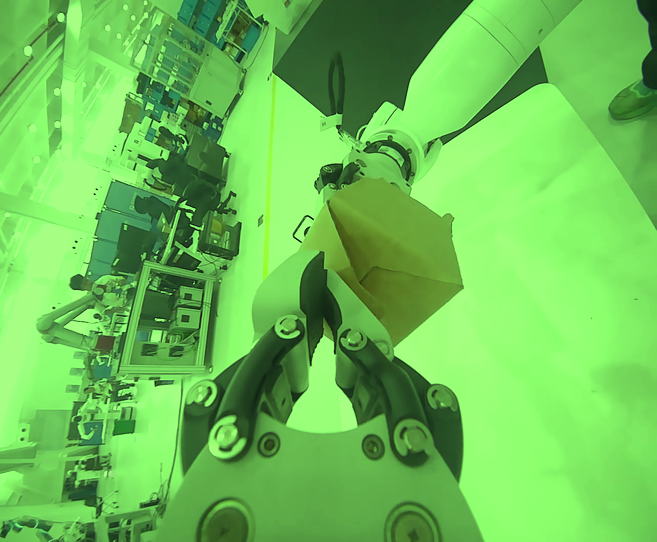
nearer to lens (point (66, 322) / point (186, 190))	point (66, 322)
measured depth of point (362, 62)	0.83 meters
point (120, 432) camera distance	5.43 meters
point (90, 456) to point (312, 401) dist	8.84 meters
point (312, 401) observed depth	1.57 meters
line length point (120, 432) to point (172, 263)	5.35 meters
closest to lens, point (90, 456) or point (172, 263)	point (172, 263)
